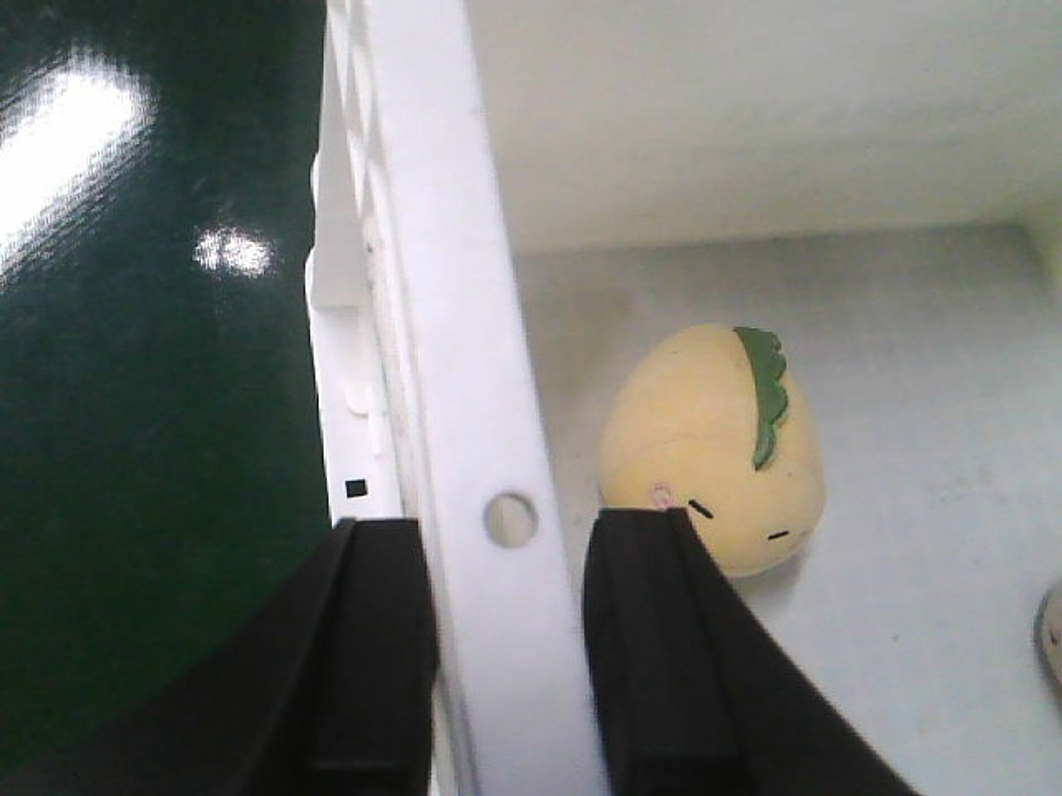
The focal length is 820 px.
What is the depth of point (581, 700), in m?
0.088
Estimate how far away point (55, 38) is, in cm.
39.0
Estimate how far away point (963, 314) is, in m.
0.405
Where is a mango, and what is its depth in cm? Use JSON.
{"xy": [712, 446], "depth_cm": 26.1}
